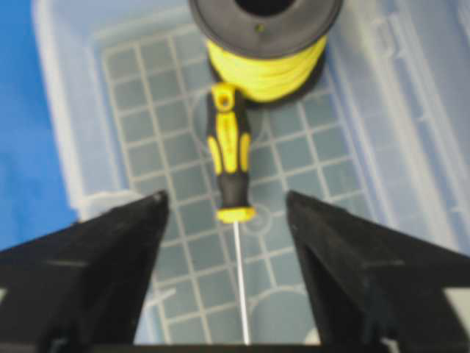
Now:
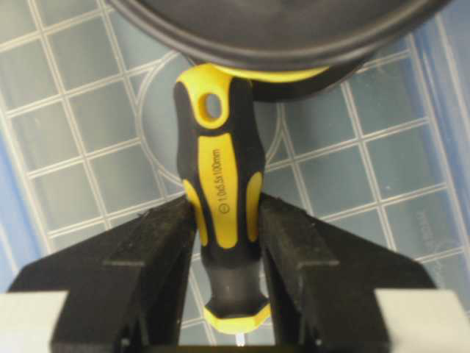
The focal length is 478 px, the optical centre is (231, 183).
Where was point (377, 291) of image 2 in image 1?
on the gripper
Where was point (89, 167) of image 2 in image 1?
[160, 143]
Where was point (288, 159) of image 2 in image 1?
[269, 141]
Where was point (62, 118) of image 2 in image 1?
[149, 117]
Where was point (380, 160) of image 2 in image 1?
[318, 144]
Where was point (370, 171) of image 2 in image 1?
[312, 150]
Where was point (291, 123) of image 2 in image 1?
[271, 123]
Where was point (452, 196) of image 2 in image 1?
[356, 164]
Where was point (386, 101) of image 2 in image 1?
[320, 113]
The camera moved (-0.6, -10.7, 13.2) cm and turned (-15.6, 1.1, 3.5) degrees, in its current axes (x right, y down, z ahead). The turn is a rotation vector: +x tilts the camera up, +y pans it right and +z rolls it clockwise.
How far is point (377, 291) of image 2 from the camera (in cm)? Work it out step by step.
Same point in image 1: it moves with the camera, so can't triangulate
Depth by eye ≈ 7.8 cm
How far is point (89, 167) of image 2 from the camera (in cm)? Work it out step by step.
Same point in image 1: (160, 143)
Lens distortion: small
Without the rotation = (160, 143) rotated by (15.6, -1.1, -3.5) degrees = (139, 10)
Parallax in y = 10 - 167 = -157 px
Pixels from centre = 10 - 183 = -173 px
Depth = (focal length * move down - pixels from centre * move ahead) / parallax = (478 * (-10.7) - (-173) * 13.2) / (-157) = (-5114.6 - (-2283.6)) / (-157) = -2831 / (-157) = 18.0 cm
